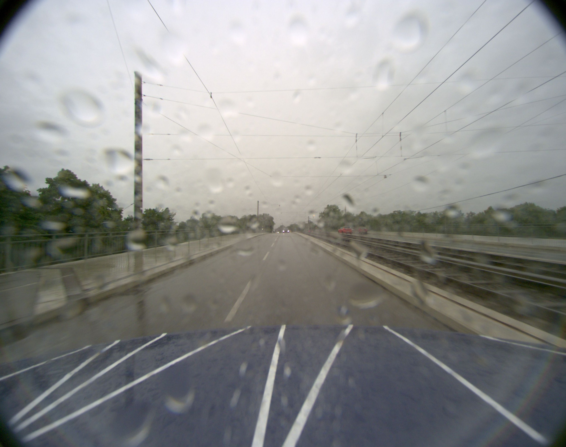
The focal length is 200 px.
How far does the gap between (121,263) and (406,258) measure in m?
12.5

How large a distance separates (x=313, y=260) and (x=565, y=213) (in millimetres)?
95930

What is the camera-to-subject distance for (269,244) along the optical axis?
1724cm

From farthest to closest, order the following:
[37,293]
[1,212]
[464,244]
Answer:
[1,212], [464,244], [37,293]

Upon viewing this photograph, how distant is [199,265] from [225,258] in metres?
1.96

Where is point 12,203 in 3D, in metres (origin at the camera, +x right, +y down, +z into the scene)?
(-28.69, -2.34, 20.98)

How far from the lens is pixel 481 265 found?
6.88 m

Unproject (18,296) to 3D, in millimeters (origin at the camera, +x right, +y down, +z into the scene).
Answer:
(-6190, 1652, 4627)

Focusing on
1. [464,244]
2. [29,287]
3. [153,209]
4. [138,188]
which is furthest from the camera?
[153,209]

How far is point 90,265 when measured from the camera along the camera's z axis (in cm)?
844

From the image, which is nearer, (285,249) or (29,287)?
(29,287)

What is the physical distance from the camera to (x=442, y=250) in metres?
10.5

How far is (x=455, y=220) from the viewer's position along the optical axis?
77.5 meters

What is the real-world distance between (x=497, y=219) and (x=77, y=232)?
4423 inches

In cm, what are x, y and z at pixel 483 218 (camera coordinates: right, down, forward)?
(7142, -274, 7132)

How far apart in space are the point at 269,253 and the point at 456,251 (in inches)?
401

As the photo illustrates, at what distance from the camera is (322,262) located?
8.85m

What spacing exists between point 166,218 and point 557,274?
55084mm

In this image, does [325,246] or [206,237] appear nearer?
[325,246]

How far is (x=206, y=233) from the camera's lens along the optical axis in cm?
2260

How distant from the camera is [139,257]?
1014cm

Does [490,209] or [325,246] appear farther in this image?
[490,209]

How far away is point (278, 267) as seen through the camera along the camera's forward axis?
807cm
